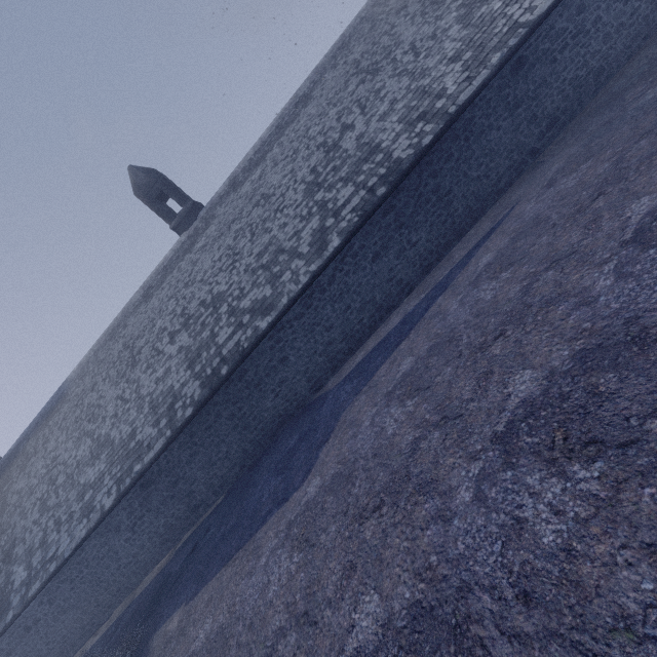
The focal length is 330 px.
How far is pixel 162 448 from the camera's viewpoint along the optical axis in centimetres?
1175

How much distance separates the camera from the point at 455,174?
34.3ft

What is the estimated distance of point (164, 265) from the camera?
1680 cm

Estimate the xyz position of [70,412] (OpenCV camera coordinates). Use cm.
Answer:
(-1292, 419, 1644)

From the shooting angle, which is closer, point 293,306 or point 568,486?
point 568,486

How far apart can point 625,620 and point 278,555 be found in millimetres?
5435

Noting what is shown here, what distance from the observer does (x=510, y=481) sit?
3451mm

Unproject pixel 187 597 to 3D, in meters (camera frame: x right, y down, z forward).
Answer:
(-3.51, 6.71, 8.18)

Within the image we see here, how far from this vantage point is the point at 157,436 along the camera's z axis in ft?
39.7

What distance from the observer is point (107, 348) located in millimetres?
16984

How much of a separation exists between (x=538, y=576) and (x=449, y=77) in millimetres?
13067

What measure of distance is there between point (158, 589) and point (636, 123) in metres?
17.6

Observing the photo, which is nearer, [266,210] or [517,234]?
[517,234]

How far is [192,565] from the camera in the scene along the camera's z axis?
959cm

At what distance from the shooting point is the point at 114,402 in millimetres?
14445

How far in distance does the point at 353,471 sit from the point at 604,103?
11.8m

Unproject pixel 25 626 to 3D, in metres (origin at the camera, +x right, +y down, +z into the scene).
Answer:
(-12.23, 12.02, 13.24)

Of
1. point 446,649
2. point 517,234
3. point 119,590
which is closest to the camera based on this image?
point 446,649

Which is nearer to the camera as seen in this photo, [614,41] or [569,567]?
[569,567]

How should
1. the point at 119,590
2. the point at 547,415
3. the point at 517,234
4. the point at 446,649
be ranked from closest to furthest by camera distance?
the point at 446,649
the point at 547,415
the point at 517,234
the point at 119,590

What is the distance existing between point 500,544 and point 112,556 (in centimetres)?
1550

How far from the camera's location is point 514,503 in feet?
10.7

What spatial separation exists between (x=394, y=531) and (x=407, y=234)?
884 cm
